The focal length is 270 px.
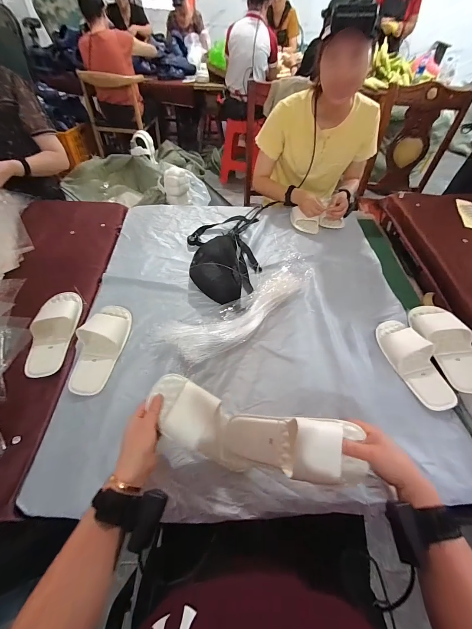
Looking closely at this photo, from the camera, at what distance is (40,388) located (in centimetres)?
58.9

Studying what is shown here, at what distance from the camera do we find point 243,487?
19.28 inches

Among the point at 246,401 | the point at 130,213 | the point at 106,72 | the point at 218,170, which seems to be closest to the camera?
the point at 246,401

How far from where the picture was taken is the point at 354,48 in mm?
709

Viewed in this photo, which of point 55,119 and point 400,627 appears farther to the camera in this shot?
point 55,119

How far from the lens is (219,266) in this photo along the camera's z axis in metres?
0.748

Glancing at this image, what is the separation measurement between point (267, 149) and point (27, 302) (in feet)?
3.131

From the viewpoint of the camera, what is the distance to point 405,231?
88.9 centimetres

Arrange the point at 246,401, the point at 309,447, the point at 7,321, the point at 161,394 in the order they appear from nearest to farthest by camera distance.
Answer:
the point at 309,447 < the point at 161,394 < the point at 246,401 < the point at 7,321

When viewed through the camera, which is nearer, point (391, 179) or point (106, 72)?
point (391, 179)

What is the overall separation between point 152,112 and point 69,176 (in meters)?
1.433

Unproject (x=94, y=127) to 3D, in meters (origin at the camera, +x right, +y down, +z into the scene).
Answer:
(-1.157, -1.531, 2.195)

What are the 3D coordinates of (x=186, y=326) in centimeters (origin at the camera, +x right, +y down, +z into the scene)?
(-12.1, 2.9, 65.3)

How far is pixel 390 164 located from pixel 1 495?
2083 mm

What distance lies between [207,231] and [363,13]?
651mm

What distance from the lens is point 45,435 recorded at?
52.9cm

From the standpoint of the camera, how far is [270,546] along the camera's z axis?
0.674 metres

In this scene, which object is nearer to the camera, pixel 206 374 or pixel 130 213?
pixel 206 374

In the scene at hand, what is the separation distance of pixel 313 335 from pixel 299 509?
373mm

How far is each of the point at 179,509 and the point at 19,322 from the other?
0.577 m

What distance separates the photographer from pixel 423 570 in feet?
1.164

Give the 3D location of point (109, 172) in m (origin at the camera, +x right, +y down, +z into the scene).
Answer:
(-0.652, -0.728, 1.376)

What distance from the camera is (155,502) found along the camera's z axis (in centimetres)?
37.7
